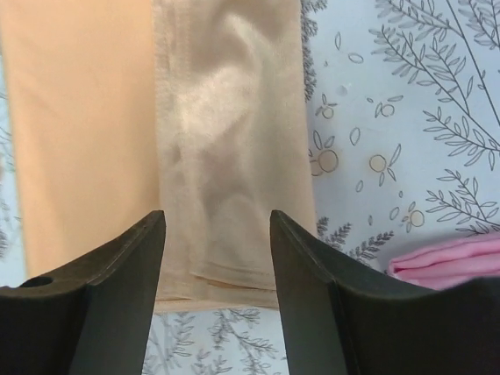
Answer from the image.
How far do the fingertips need to slide left or right to match up with the cloth near (x=440, y=266)?
(A) right: 10.4 cm
(B) left: 10.4 cm
(A)
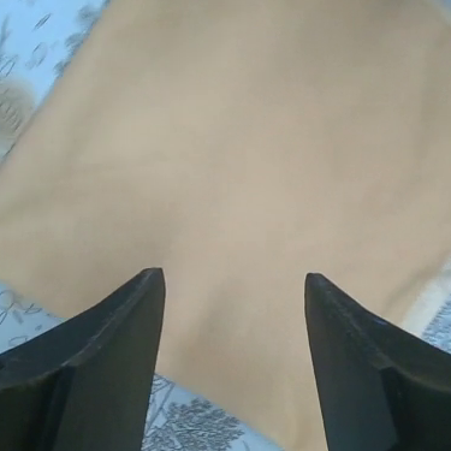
How far do the fingertips need to slide left or right to match up with the cloth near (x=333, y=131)?
(A) right: 5.4 cm
(B) left: 5.4 cm
(A)
